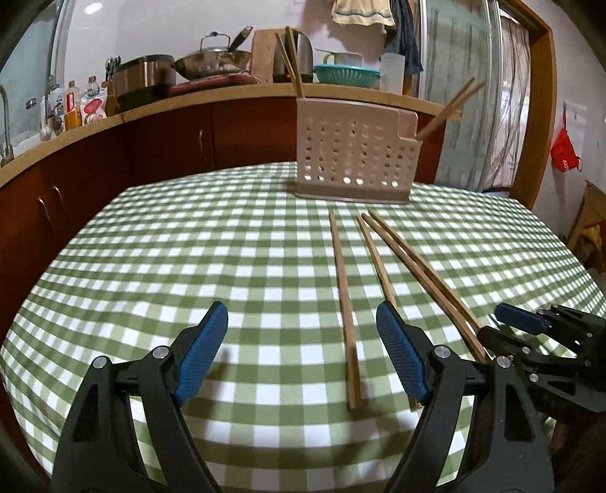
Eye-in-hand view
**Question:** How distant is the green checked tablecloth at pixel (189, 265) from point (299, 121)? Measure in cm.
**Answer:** 22.5 cm

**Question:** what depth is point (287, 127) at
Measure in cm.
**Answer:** 61.2 cm

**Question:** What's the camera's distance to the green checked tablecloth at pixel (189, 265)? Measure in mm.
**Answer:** 215 mm

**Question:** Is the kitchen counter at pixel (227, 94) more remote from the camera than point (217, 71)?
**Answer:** no

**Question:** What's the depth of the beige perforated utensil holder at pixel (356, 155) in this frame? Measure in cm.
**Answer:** 29.7 cm

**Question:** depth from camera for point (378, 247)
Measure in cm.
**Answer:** 24.9 cm

